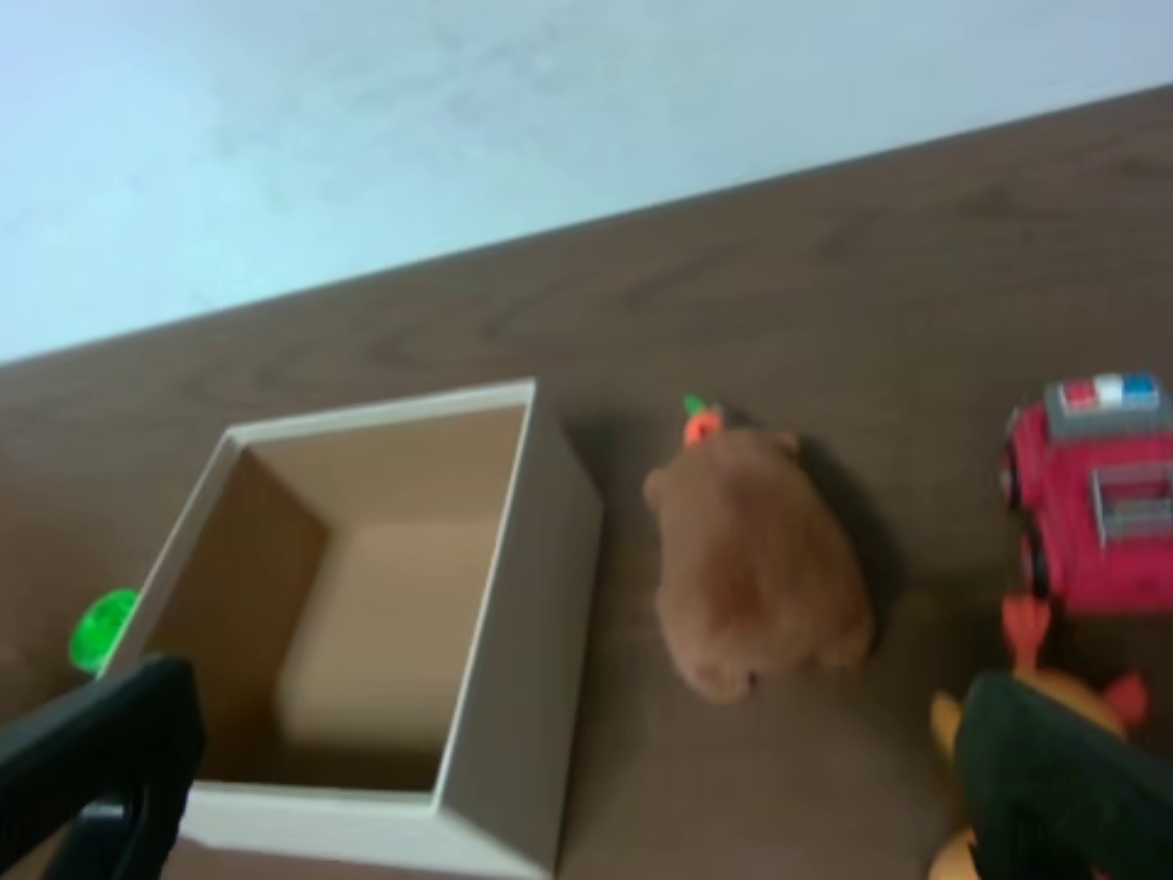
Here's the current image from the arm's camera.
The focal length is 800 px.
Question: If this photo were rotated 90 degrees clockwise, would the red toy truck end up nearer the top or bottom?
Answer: Bottom

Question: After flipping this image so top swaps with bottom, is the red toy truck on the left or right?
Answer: Right

